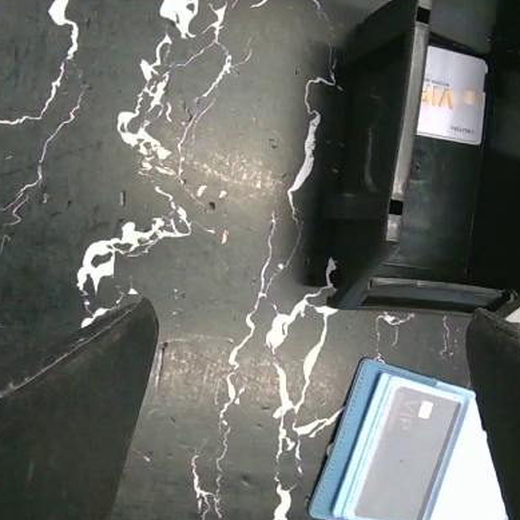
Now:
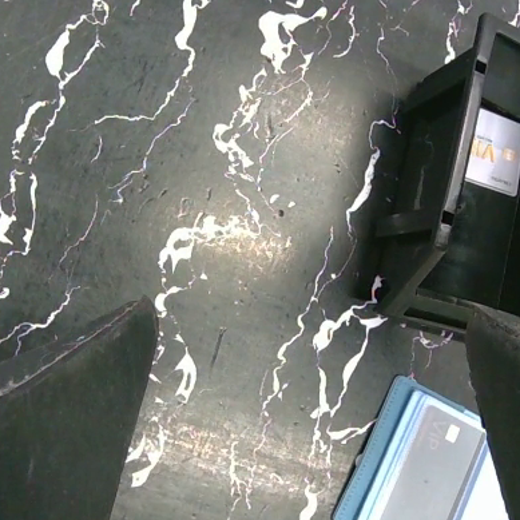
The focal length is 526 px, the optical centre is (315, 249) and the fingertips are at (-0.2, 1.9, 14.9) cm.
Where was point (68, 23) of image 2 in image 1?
out of view
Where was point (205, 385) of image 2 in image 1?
[152, 406]
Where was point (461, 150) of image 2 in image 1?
[407, 125]
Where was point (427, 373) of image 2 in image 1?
[394, 351]
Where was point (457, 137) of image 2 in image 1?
[401, 109]
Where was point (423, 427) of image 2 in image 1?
[394, 409]
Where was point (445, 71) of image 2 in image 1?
[387, 13]
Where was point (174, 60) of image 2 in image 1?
[53, 41]
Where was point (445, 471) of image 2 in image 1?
[421, 447]
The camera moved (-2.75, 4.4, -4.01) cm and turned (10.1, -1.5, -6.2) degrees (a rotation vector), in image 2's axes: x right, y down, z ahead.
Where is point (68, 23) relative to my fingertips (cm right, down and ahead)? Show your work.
In image 1: out of view, so can't triangulate
Estimated depth ≈ 29.2 cm
Right of the camera ≈ -13.9 cm
Down from the camera ≈ -12.7 cm
From the fingertips = (right, down, depth) − fingertips = (-13.9, -12.7, 29.2) − (-0.2, 1.9, 14.9) = (-13.7, -14.6, 14.3) cm
Between the fingers? no
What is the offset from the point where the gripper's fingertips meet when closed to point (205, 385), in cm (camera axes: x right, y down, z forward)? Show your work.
In image 1: (152, 406)
Lens distortion: small
Corrected for the turn = (152, 406) rotated by (-10.1, 1.5, 6.2) degrees = (134, 492)
Disparity in y = 492 − 385 = 107 px
Pixels from centre = 492 − 249 = 243 px
Depth = (focal length × move down − pixels from centre × move ahead) / disparity = (526 × 4.4 − 243 × (-4.01)) / 107 = (2314.4 − (-974.43)) / 107 = 3288.83 / 107 = 30.7 cm
Right of the camera = (x − centre x) × depth / focal length = (205 − 315) × 30.7 / 526 = -6.4 cm
Down from the camera = (y − centre y) × depth / focal length = (385 − 249) × 30.7 / 526 = 7.9 cm
From the fingertips = (right, down, depth) − fingertips = (-6.4, 7.9, 30.7) − (-0.2, 1.9, 14.9) = (-6.2, 6.0, 15.8) cm
Between the fingers? no
